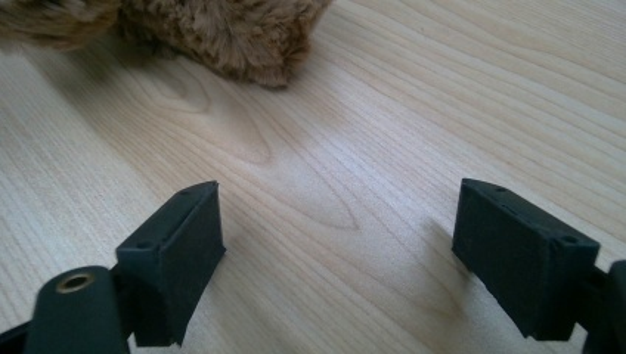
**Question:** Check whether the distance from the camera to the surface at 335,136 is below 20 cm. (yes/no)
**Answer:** Yes

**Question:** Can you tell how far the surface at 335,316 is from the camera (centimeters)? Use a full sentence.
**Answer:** Seen from the camera, the surface at 335,316 lies at a depth of 9.5 cm.

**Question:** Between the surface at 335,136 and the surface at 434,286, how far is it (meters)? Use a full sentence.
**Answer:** The surface at 434,286 and the surface at 335,136 sit about 0.063 m from each other.

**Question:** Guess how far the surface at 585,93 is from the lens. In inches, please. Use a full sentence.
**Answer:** Seen from the camera, the surface at 585,93 lies at a depth of 5.4 in.

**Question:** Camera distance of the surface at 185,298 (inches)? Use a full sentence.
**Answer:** In camera coordinates, the surface at 185,298 has a depth of 2.7 in.

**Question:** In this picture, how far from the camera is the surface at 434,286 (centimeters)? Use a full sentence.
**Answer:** The surface at 434,286 lies at roughly 9.8 cm from the camera.

